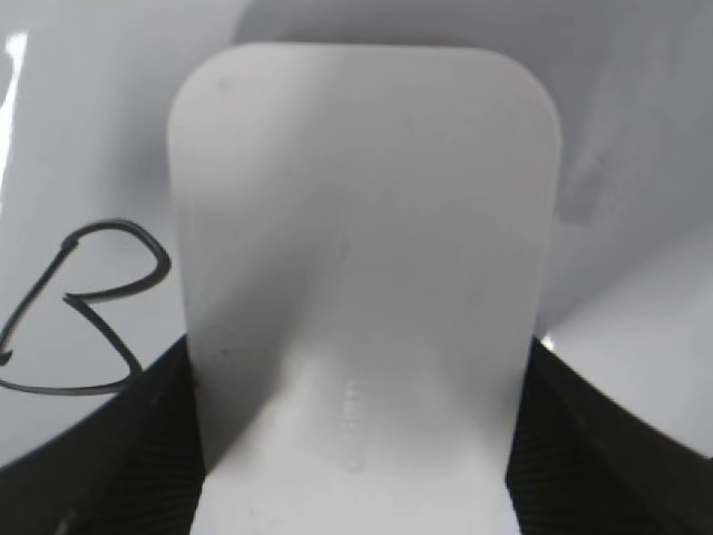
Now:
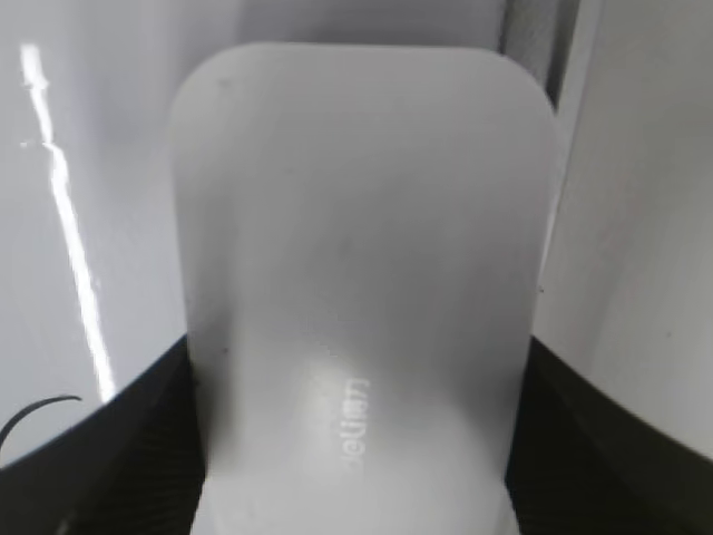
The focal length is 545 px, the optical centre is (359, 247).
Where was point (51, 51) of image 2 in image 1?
out of view
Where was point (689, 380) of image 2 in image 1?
out of view
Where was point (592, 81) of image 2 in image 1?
out of view
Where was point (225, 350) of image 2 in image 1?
moved
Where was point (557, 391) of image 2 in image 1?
on the gripper
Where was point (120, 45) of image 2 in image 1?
out of view
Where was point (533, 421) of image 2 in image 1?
on the gripper
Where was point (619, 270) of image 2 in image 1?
out of view
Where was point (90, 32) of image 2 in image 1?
out of view
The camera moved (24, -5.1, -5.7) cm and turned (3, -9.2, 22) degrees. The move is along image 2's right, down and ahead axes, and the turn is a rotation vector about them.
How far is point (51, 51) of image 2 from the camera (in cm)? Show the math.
Same point in image 1: out of view, so can't triangulate
Depth: about 12.1 cm
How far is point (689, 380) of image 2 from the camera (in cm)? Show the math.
Same point in image 1: out of view, so can't triangulate
Depth: about 15.5 cm
